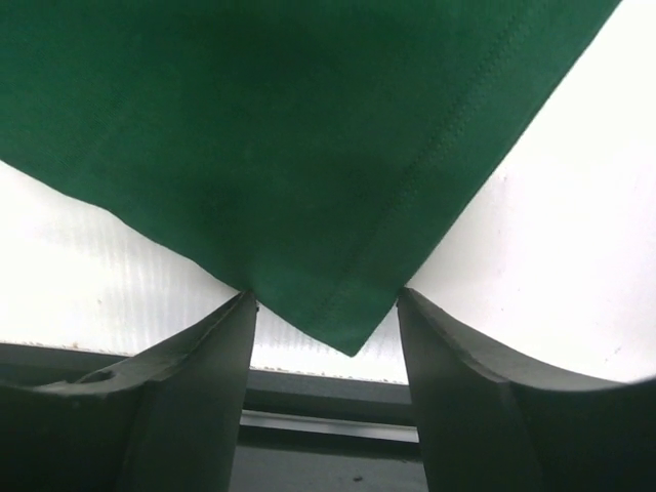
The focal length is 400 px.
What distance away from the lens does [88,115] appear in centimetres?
12.5

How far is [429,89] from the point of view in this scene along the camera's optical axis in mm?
125

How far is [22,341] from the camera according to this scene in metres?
0.16

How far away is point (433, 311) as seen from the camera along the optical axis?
0.382 ft

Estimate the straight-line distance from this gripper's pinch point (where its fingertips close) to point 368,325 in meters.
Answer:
0.02

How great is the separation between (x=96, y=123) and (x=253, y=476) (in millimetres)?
155

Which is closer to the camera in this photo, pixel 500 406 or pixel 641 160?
pixel 500 406

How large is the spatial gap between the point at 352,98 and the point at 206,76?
4.6 cm

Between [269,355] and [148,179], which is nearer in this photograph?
[148,179]

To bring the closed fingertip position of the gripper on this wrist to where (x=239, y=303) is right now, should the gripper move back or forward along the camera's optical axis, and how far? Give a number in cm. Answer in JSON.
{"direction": "back", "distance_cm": 2.3}

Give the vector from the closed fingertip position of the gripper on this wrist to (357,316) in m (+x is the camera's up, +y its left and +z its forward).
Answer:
(-0.007, -0.012, 0.001)

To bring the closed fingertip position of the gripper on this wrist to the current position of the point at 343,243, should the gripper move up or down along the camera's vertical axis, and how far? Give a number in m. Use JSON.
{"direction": "up", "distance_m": 0.020}

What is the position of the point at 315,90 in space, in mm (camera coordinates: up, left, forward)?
(50, 4, 125)

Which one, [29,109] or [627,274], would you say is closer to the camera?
[29,109]

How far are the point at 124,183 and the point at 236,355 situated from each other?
0.07 meters

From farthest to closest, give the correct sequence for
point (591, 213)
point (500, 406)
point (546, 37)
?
point (591, 213), point (546, 37), point (500, 406)

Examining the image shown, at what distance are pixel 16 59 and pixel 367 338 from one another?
5.77 inches

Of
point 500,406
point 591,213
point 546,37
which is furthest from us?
point 591,213

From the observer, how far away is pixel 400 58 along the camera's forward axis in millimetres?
122

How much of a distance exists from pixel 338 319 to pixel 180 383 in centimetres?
8.2

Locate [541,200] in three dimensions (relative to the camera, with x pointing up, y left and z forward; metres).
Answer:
(0.018, -0.074, 0.139)

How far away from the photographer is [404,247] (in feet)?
0.47

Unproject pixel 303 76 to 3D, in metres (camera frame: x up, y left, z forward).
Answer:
(0.054, 0.008, 0.123)

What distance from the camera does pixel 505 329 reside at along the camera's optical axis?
0.511 ft

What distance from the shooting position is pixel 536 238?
143mm

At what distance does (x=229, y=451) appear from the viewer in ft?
0.35

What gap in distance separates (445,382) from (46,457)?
2.91 inches
